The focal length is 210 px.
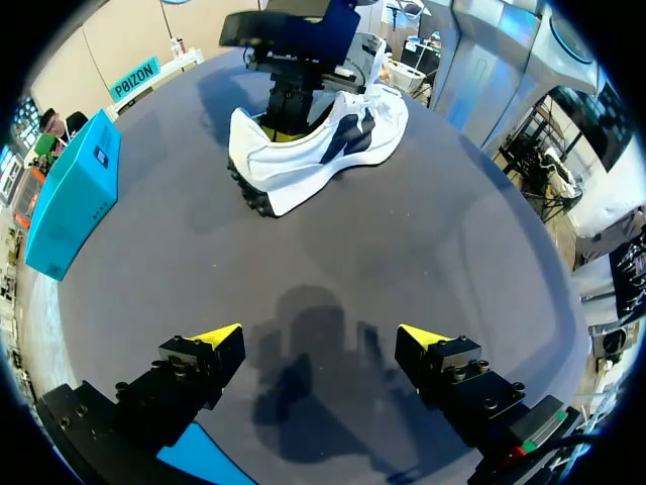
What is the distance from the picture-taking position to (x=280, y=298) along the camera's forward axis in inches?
8.41

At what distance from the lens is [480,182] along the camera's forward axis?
278 millimetres

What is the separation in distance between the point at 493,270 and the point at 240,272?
0.33 metres

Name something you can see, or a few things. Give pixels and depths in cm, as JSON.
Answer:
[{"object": "shoe", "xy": [314, 152], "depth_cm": 20.1}]

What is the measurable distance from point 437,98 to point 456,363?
885 millimetres

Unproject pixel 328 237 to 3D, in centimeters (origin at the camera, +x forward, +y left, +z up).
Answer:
(23.8, -0.8, 1.1)

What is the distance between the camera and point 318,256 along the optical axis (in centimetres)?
23.0

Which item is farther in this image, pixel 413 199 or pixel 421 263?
pixel 413 199

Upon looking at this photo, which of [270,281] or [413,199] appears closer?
[270,281]

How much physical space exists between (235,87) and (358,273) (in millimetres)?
524

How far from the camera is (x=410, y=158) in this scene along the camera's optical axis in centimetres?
28.8

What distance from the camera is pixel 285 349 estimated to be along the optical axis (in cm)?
19.4

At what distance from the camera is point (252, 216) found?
0.25 meters

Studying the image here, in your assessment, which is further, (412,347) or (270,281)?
(270,281)

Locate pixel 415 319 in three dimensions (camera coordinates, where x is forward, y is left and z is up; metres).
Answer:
(0.204, -0.101, -0.077)

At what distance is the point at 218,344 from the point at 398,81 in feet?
8.03

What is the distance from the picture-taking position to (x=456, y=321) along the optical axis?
20.1cm

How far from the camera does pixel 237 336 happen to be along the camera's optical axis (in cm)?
9.1
